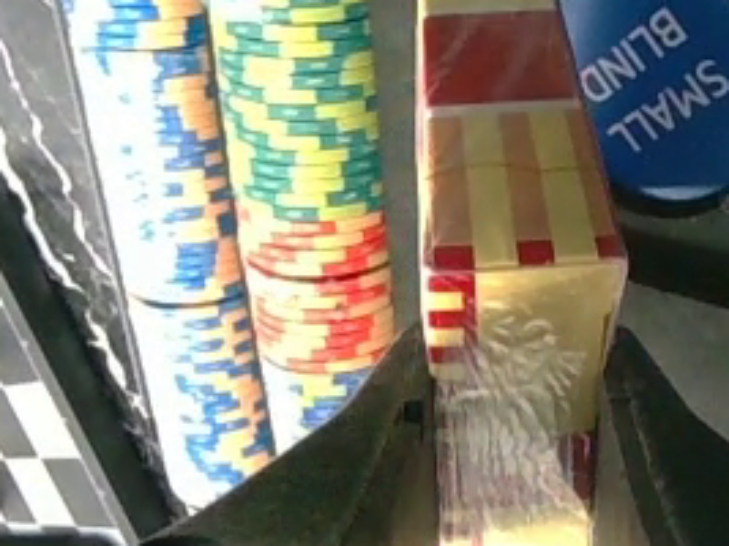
Q: Does the point at (x=337, y=451) appear closer to the camera than the point at (x=479, y=102) in this picture?
A. No B. Yes
A: B
Q: Does the point at (x=39, y=118) appear closer to the camera than the point at (x=574, y=184) in this picture?
A. Yes B. No
A: B
Q: Does the point at (x=386, y=214) appear closer to the camera than the point at (x=550, y=156) in this picture?
A. No B. Yes
A: A
Q: How far from the camera would you say the point at (x=615, y=121) is?
A. 13 centimeters B. 20 centimeters
A: B
Q: Estimate, in the real 3D scene, the distance from the point at (x=479, y=102) to the point at (x=615, y=121).
A. 7 centimeters B. 11 centimeters
A: A
Q: Can you estimate how far the point at (x=386, y=214) is from the point at (x=39, y=118)?
A. 11 centimeters B. 48 centimeters C. 5 centimeters D. 23 centimeters
A: D
